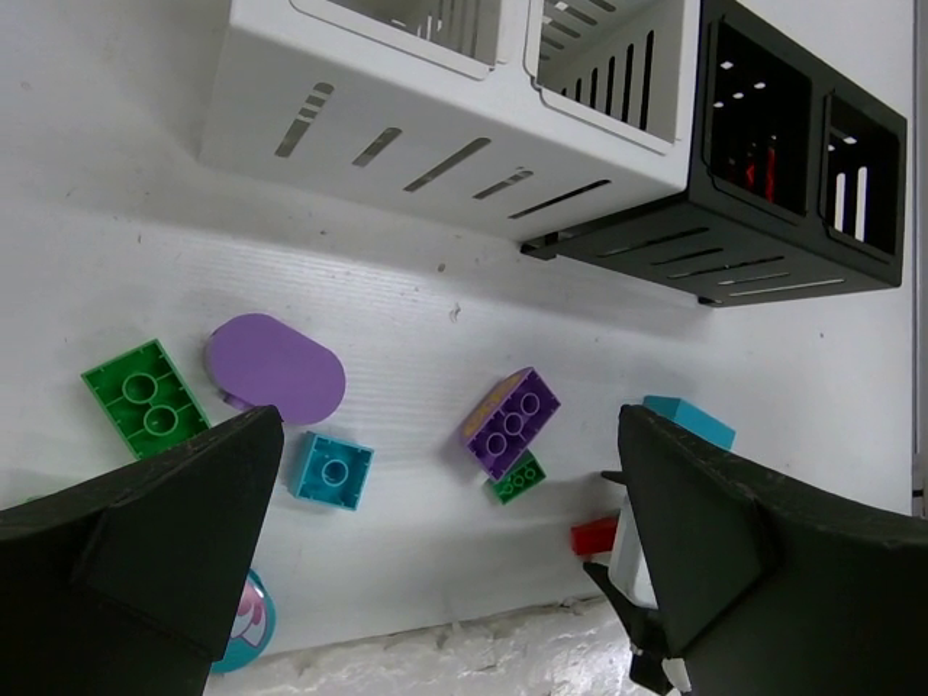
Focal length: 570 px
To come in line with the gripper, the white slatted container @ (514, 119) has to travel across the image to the left.
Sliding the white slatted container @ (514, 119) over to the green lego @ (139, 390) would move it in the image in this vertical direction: down.
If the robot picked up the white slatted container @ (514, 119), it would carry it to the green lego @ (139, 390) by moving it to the left in the frame.
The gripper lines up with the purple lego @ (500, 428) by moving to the right.
